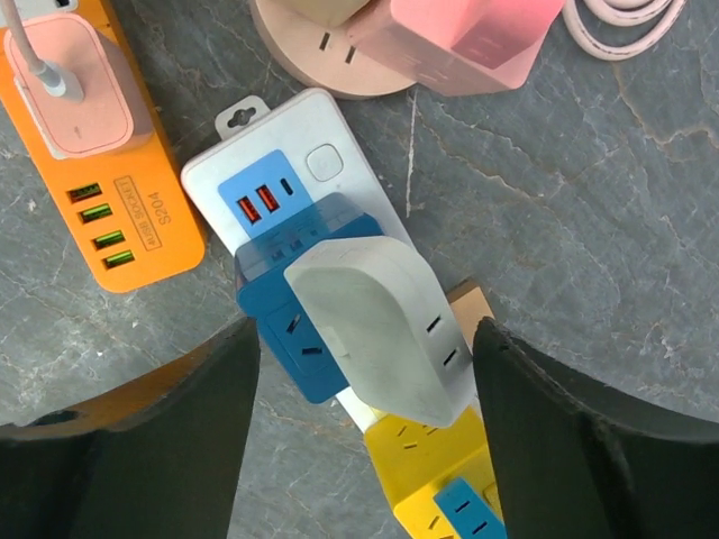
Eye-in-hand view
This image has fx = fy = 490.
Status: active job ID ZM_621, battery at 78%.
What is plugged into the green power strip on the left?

The power strip on the left is orange, not green, and a pale pink charger sits on it.

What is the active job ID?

The active job ID is ZM_621.

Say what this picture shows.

It shows a gripper with dark fingers around a white adapter among colourful power strips and sockets on a grey stone-like surface.

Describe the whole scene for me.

Several colourful power strips and adapters lie on a dark grey, marble-patterned surface. Two dark gripper fingers reach in from the bottom, on either side of a white block with slots. Pink and tan items and a coiled pale cable are near the top, and a yellow piece with sockets is near the bottom.

From the camera's point of view, which is nearer: the blue adapter at [291, 327] or the pink cube at [469, 39]?

The pink cube.

